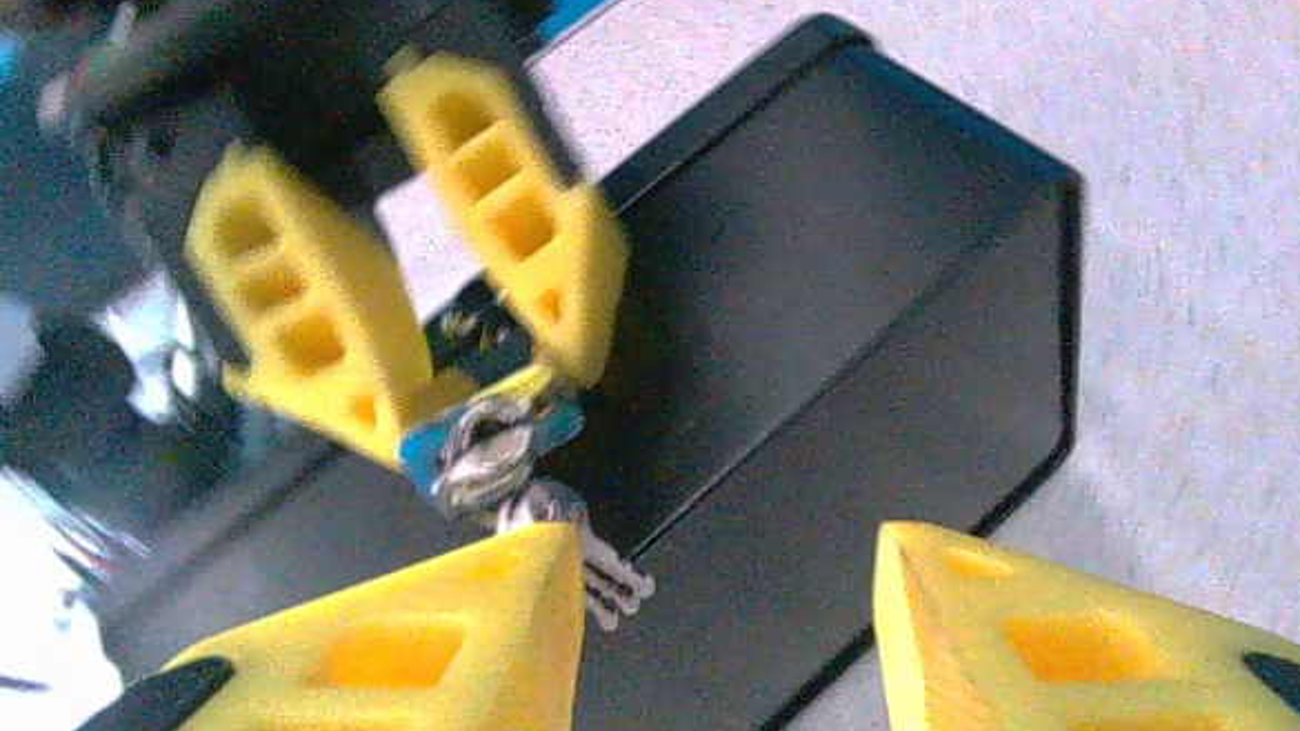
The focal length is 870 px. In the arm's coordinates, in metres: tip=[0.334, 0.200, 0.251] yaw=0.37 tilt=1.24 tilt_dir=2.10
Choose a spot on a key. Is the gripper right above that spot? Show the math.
Key: pixel (614, 585)
Going straight down, the gripper lands: below the picture
Offset right in the picture ≈ -0.051 m
Offset up in the picture ≈ 0.028 m
Picture right, in the arm's axes = (cos(yaw), sin(yaw)) = (cos(0.37), sin(0.37)) = (0.932, 0.362)
Picture up, in the arm's axes = (-sin(yaw), cos(yaw)) = (-0.362, 0.932)
Move = offset right × picture right + offset up × picture up = -0.051 × (0.932, 0.362) + 0.028 × (-0.362, 0.932) = (-0.058, 0.008) m
New position = tip + move = (0.334, 0.200) + (-0.058, 0.008) = (0.276, 0.208) m
Distance to move = √((-0.058)² + 0.008²) = 0.059 m
Lined up (within 0.02 m)? 0.059 ≥ 0.02, so no
